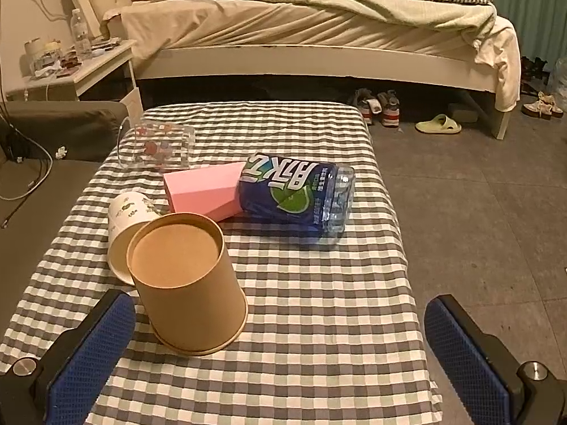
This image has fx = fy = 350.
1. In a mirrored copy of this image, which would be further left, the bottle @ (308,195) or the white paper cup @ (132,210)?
the bottle
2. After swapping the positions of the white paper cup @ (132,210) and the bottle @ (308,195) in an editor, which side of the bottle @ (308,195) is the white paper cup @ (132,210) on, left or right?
right
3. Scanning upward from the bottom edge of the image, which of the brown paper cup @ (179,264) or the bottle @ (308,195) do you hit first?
the brown paper cup
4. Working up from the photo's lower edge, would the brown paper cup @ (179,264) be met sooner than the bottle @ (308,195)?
yes
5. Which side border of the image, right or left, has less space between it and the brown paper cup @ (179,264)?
left
